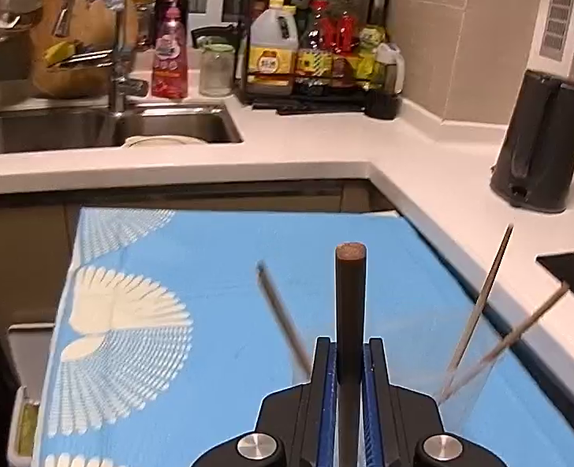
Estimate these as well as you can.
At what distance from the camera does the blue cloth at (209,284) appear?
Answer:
0.61 m
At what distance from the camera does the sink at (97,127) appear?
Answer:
1.16 m
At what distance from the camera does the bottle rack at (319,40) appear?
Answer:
1.21 m
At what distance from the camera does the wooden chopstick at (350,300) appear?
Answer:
0.11 m
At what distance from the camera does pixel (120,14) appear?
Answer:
1.05 m
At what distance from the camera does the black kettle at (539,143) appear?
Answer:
0.73 m
